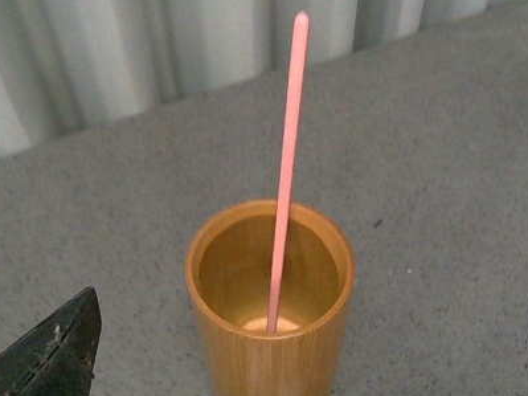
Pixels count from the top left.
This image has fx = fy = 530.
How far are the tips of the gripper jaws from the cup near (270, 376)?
167 mm.
